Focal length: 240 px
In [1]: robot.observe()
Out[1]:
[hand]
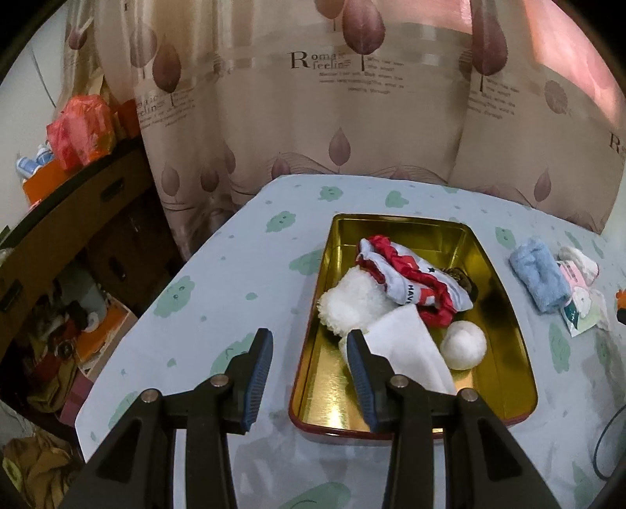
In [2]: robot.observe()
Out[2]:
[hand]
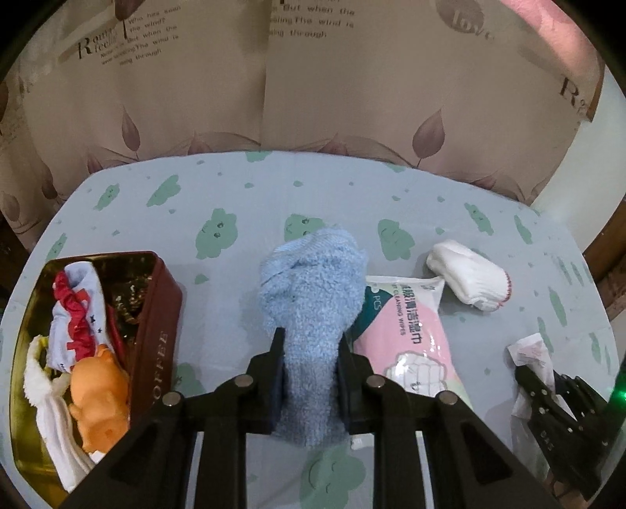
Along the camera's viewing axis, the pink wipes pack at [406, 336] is 0.152 m out.
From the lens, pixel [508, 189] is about 0.332 m away.
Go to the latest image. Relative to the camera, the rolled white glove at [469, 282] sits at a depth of 0.176 m.
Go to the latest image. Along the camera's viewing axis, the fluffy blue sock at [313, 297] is 0.113 m out.
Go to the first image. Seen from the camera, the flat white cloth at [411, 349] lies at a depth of 0.146 m.
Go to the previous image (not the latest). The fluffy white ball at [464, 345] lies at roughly 0.154 m from the camera.
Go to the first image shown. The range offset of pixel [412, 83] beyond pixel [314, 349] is 0.123 m.
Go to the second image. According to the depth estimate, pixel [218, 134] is 0.315 m from the camera.
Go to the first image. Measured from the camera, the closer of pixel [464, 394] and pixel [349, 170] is pixel [464, 394].
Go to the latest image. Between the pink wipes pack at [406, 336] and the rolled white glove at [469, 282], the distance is 0.084 m.
